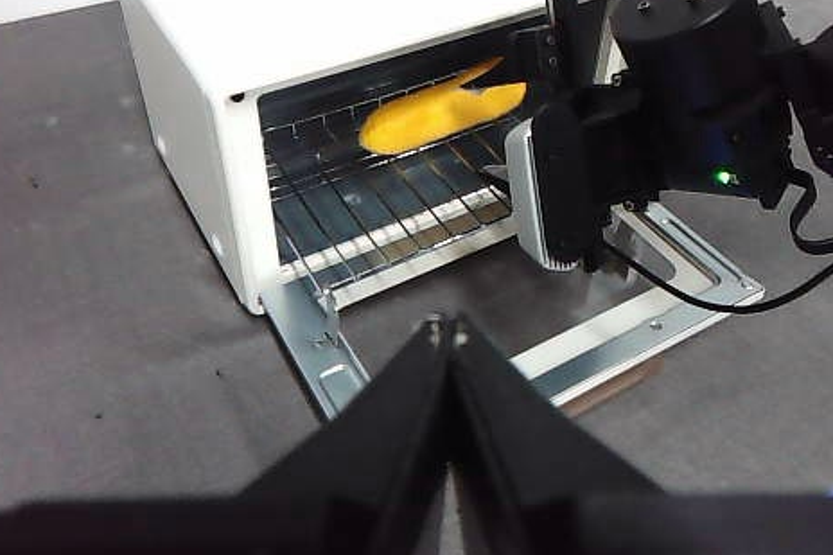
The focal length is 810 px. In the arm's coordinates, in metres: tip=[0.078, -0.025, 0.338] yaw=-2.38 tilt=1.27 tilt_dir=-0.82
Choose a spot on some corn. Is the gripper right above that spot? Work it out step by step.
Corn: at (435, 114)
Where the gripper would land: below the image
Offset right in the image ≈ -0.001 m
Offset up in the image ≈ 0.352 m
Image right, in the arm's axes = (cos(yaw), sin(yaw)) = (cos(-2.38), sin(-2.38)) = (-0.724, -0.690)
Image up, in the arm's axes = (-sin(yaw), cos(yaw)) = (0.690, -0.724)
Move = offset right · image right + offset up · image up = -0.001 · (-0.724, -0.690) + 0.352 · (0.690, -0.724) = (0.244, -0.254) m
Target = tip + move = (0.078, -0.025) + (0.244, -0.254) = (0.322, -0.279) m
Distance to move = √(0.244² + (-0.254)²) = 0.352 m
Lined up (within 0.02 m)? 0.352 ≥ 0.02, so no
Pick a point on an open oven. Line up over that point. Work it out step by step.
Open oven: at (200, 49)
Where the gripper would land: below the image
Offset right in the image ≈ -0.128 m
Offset up in the image ≈ 0.307 m
Image right, in the arm's axes = (cos(yaw), sin(yaw)) = (cos(-2.38), sin(-2.38)) = (-0.724, -0.690)
Image up, in the arm's axes = (-sin(yaw), cos(yaw)) = (0.690, -0.724)
Move = offset right · image right + offset up · image up = -0.128 · (-0.724, -0.690) + 0.307 · (0.690, -0.724) = (0.305, -0.134) m
Target = tip + move = (0.078, -0.025) + (0.305, -0.134) = (0.383, -0.159) m
Distance to move = √(0.305² + (-0.134)²) = 0.333 m
Lined up before the move (within 0.02 m)? 0.333 ≥ 0.02, so no
